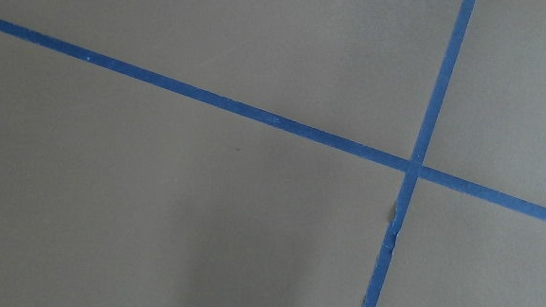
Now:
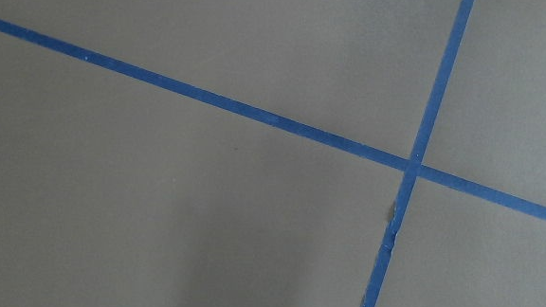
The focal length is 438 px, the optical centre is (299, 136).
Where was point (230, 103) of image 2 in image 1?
[232, 104]
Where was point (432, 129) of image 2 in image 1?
[433, 130]
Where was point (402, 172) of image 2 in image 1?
[403, 173]
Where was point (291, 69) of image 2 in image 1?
[292, 70]
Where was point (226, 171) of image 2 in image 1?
[227, 172]
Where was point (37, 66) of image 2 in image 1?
[39, 67]
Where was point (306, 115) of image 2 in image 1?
[307, 115]
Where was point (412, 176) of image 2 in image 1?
[413, 177]
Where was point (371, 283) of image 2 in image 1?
[372, 284]
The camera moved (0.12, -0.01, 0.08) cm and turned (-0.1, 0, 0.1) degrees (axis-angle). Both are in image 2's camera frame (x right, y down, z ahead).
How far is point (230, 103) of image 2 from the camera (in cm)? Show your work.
Same point in image 1: (232, 104)
Lens distortion: small
Without the rotation = (232, 104) rotated by (0.1, 0, -0.1) degrees = (232, 103)
Shift in x = 232 - 230 = 2 px, too small to triangulate
Depth ≈ 36.6 cm
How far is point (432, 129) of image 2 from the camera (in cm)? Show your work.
Same point in image 1: (433, 130)
Lens distortion: small
Without the rotation = (433, 130) rotated by (0.1, 0, -0.1) degrees = (433, 129)
Shift in x = 433 - 432 = 1 px, too small to triangulate
Depth ≈ 35.9 cm
